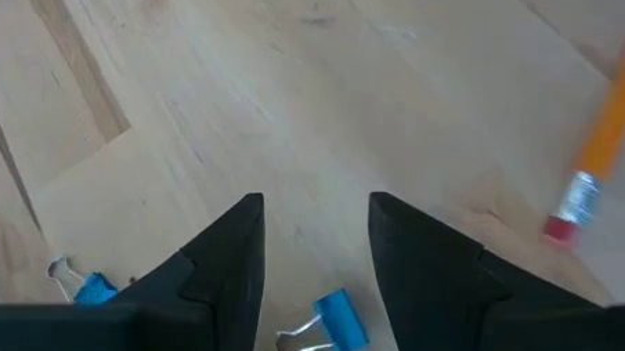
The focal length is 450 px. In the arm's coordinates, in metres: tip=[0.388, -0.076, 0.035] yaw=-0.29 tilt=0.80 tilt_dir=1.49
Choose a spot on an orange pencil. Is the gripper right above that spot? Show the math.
Orange pencil: pixel (624, 89)
Going straight down, the gripper lands at: (330, 234)
Error right in the image ≈ 0.090 m
Error up in the image ≈ 0.038 m
Image right, in the arm's axes = (cos(yaw), sin(yaw)) = (cos(-0.29), sin(-0.29)) = (0.958, -0.286)
Image up, in the arm's axes = (-sin(yaw), cos(yaw)) = (0.286, 0.958)
Move = error right × image right + error up × image up = 0.090 × (0.958, -0.286) + 0.038 × (0.286, 0.958) = (0.097, 0.011) m
Target = tip + move = (0.388, -0.076) + (0.097, 0.011) = (0.485, -0.065) m
Distance to move = √(0.097² + 0.011²) = 0.098 m
Lined up (within 0.02 m)? 0.098 ≥ 0.02, so no
